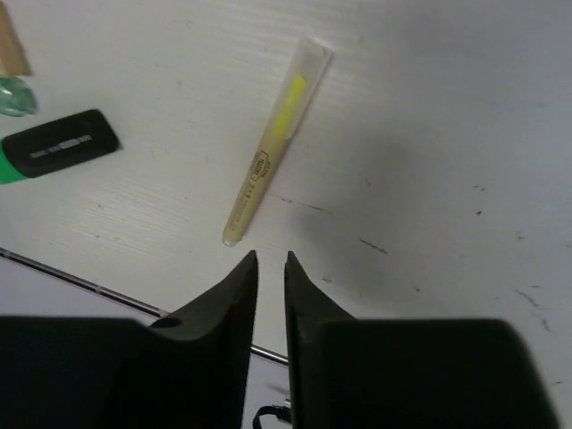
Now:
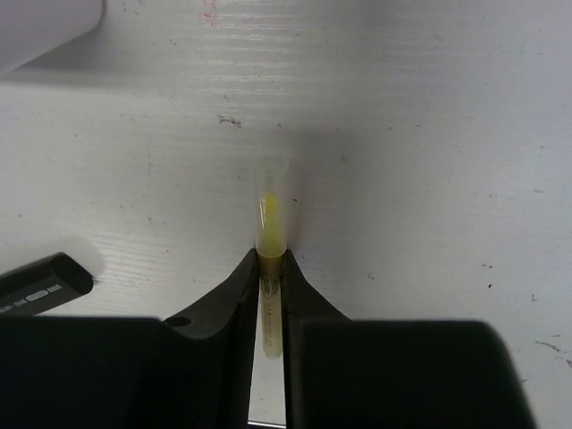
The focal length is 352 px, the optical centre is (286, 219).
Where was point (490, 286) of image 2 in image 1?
[479, 213]
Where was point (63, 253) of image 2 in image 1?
[97, 110]
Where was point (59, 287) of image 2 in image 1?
[89, 137]
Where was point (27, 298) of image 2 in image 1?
[60, 146]
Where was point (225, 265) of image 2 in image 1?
[236, 146]
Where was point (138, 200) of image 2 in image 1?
[172, 60]
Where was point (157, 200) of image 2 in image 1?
[188, 63]
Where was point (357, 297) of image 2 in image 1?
[351, 204]
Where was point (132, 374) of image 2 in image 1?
on the gripper
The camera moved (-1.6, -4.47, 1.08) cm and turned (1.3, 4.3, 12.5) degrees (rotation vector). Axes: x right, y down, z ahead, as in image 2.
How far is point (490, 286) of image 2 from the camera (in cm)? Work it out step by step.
Same point in image 1: (479, 213)
Lens distortion: small
Corrected for the turn = (479, 213) rotated by (-1.3, -4.3, -12.5) degrees = (441, 184)
Parallax in y = 184 − 286 = -102 px
Pixels from centre = 184 − 219 = -35 px
Depth = (focal length × move down − pixels from centre × move ahead) ÷ parallax = (352 × (-4.47) − (-35) × 1.08) ÷ (-102) = (-1573.44 − (-37.8)) ÷ (-102) = -1535.64 ÷ (-102) = 15.1 cm
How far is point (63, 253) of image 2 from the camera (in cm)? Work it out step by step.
Same point in image 1: (97, 110)
Lens distortion: small
Corrected for the turn = (97, 110) rotated by (-1.3, -4.3, -12.5) degrees = (43, 162)
Parallax in y = 162 − 253 = -91 px
Pixels from centre = 162 − 219 = -57 px
Depth = (focal length × move down − pixels from centre × move ahead) ÷ parallax = (352 × (-4.47) − (-57) × 1.08) ÷ (-91) = (-1573.44 − (-61.56)) ÷ (-91) = -1511.88 ÷ (-91) = 16.6 cm
